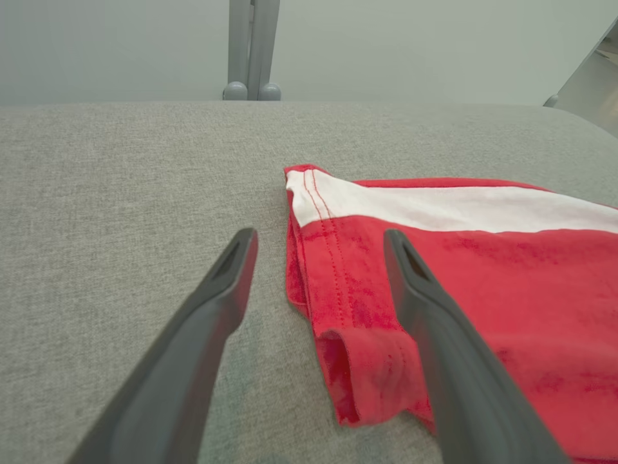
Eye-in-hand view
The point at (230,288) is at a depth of 8.2 centimeters.
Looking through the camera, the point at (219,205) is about 18.4 centimeters away.
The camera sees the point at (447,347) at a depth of 6.7 centimeters.
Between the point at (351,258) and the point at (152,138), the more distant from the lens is the point at (152,138).
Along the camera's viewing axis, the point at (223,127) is 24.1 centimeters out.
